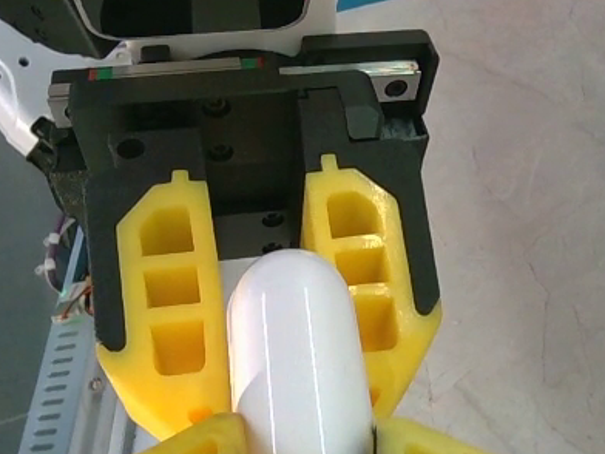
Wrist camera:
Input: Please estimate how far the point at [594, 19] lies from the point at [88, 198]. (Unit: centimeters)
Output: around 53.3 centimeters
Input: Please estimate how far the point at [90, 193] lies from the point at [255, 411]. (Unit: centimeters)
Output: around 6.2 centimeters
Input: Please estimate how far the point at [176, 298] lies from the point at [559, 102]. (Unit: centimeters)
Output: around 44.0 centimeters
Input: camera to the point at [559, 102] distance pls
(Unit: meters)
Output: around 0.481 meters
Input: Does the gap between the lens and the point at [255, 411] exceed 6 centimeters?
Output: yep
